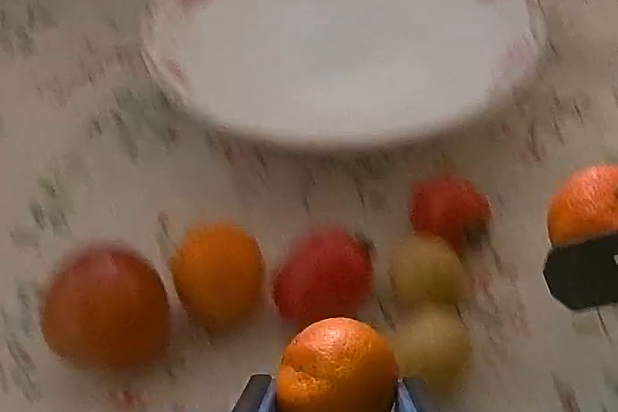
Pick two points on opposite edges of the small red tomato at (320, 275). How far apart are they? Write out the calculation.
Physical size ≈ 3.3 cm
Edge pixels: (272, 285), (371, 265)
Apparent size = √((371 - 272)² + (285 - 265)²) = 101 px
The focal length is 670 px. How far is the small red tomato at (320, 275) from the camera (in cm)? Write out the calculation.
Distance = focal length · physical size / apparent size = 670 · 3.3 / 101 = 21.9 cm
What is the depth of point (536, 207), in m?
0.257
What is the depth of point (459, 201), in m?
0.231
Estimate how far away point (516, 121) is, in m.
0.285
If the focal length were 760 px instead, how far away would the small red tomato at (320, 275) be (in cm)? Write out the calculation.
Distance = focal length · physical size / apparent size = 760 · 3.3 / 101 = 24.8 cm
